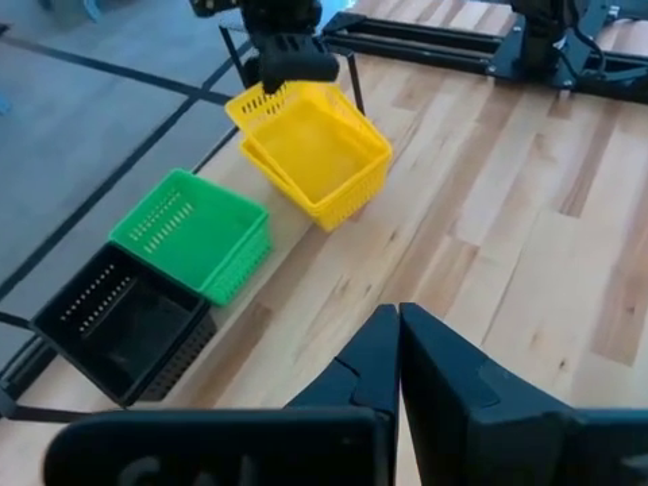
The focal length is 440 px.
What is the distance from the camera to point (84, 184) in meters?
2.169

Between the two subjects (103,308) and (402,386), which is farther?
(103,308)

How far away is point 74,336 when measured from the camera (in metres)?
0.487

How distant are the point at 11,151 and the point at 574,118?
2796 mm

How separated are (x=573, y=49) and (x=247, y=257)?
1.775ft

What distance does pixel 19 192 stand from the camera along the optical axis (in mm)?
2261

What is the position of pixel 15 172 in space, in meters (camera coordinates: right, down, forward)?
(-1.588, -0.366, 2.362)

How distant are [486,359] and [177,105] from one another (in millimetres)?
2506

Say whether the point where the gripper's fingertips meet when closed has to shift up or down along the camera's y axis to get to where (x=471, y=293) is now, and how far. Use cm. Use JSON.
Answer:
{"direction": "down", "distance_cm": 3.6}

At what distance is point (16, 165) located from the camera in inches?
94.46

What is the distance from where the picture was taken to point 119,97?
8.264 feet

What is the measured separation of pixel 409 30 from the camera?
75.4 centimetres

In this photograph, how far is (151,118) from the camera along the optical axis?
2.337 m

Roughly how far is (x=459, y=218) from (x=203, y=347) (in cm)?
33.1

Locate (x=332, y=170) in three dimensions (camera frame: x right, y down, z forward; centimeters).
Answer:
(1.2, -8.7, 53.2)

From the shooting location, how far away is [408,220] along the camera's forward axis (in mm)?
549

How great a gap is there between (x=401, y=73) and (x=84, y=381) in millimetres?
631

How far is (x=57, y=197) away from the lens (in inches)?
85.29

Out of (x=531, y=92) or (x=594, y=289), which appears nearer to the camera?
(x=594, y=289)

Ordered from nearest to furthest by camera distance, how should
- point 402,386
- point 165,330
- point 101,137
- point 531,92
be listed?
point 402,386 → point 165,330 → point 531,92 → point 101,137

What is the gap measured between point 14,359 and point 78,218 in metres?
1.673

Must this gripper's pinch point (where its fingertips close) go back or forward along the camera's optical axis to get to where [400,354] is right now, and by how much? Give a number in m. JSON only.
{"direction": "back", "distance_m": 0.025}

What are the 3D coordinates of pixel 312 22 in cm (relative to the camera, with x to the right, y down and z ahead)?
(-0.9, -19.0, 37.8)

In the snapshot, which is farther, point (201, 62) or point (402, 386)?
point (201, 62)

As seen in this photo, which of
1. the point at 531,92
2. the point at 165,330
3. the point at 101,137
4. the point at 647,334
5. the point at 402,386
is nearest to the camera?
the point at 402,386

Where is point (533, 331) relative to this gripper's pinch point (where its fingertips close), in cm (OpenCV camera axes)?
(19.8, 7.1, 32.5)

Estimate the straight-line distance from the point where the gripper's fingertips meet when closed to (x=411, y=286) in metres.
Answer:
0.398
